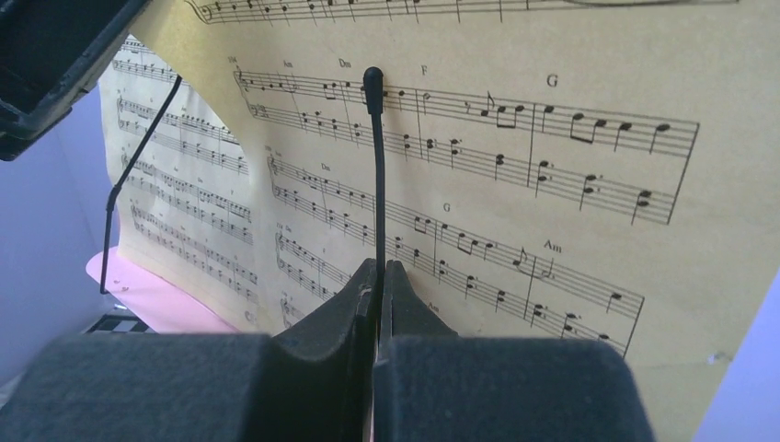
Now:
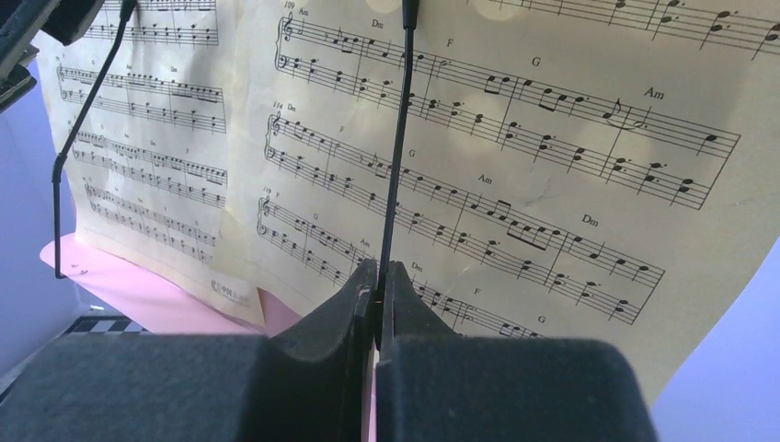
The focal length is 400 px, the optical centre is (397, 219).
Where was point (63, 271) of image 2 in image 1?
[106, 286]
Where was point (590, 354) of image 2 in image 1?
on the gripper
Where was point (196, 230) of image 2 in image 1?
[234, 264]
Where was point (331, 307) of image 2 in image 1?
on the gripper
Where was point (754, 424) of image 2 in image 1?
out of view
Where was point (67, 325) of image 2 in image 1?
[92, 321]
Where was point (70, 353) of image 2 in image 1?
on the gripper
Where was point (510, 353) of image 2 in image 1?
on the gripper
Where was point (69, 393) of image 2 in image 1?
on the gripper
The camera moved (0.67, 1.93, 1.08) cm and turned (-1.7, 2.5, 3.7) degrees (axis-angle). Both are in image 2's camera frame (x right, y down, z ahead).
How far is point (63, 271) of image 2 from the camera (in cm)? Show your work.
Match in image 1: (106, 286)
Lens distortion: small
With the camera's turn undone = (106, 286) rotated by (1.7, -2.5, -3.7) degrees = (85, 296)
Shift in y = 296 - 271 = 25 px
Pixels from centre = 296 - 219 = 77 px
Depth = (focal length * move down - pixels from centre * move ahead) / shift = (400 * 1.93 - 77 * 1.08) / 25 = (772 - 83.16) / 25 = 688.84 / 25 = 27.6 cm
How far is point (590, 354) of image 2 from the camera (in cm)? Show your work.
Match in image 1: it moves with the camera, so can't triangulate
Estimated depth ≈ 3.3 cm
